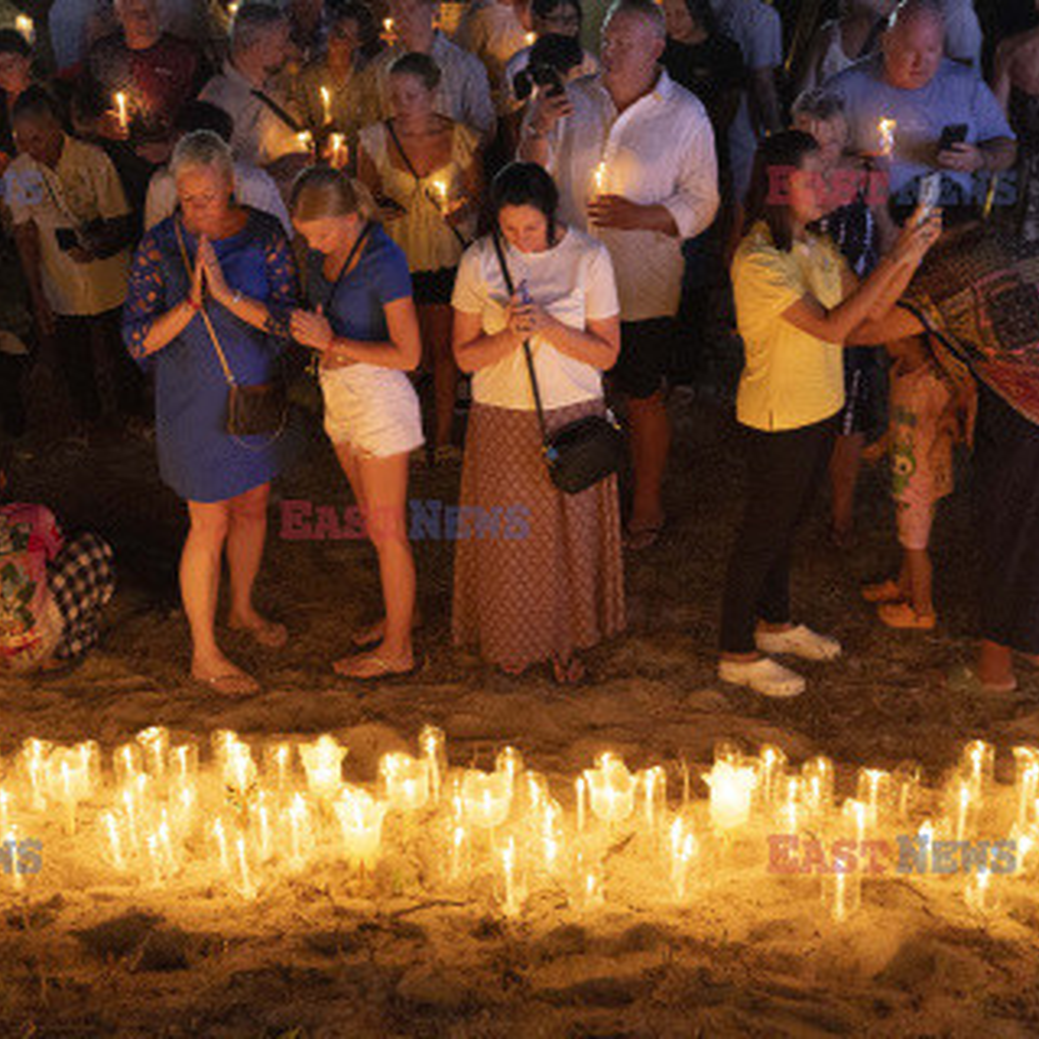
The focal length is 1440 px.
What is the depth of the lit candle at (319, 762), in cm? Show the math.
Edges: (323, 735), (323, 797)
True span ≈ 20.3 cm
Span in the image = 797 - 735 = 62 px
Depth = focal length · true span / span in the image = 1440 · 20.3 / 62 = 471.5 cm
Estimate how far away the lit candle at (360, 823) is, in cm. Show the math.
Edges: (362, 788), (357, 868)
True span ≈ 23.2 cm
Span in the image = √((362 - 357)² + (868 - 788)²) = 80 px
Depth = focal length · true span / span in the image = 1440 · 23.2 / 80 = 417.6 cm
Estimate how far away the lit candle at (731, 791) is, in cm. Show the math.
Edges: (730, 761), (730, 831)
True span ≈ 20.9 cm
Span in the image = 831 - 761 = 70 px
Depth = focal length · true span / span in the image = 1440 · 20.9 / 70 = 429.9 cm
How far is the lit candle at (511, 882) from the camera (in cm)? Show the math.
Edges: (511, 836), (515, 919)
True span ≈ 23.4 cm
Span in the image = √((515 - 511)² + (919 - 836)²) = 83 px
Depth = focal length · true span / span in the image = 1440 · 23.4 / 83 = 406.0 cm
